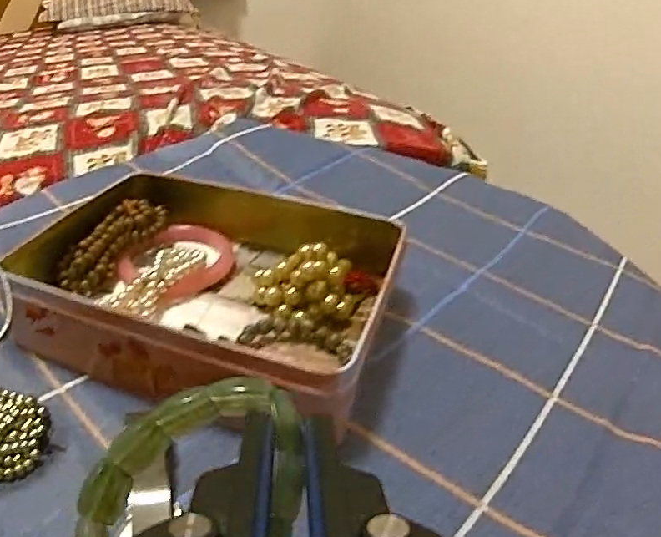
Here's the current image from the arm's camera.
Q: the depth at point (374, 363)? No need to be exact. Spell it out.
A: Twenty-eight centimetres.
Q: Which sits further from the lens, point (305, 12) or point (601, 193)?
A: Point (305, 12).
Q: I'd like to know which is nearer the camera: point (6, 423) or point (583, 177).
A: Point (6, 423).
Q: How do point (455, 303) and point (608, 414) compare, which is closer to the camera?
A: Point (608, 414).
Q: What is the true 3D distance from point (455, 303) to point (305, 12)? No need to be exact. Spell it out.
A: Two hundred fifty-eight centimetres.
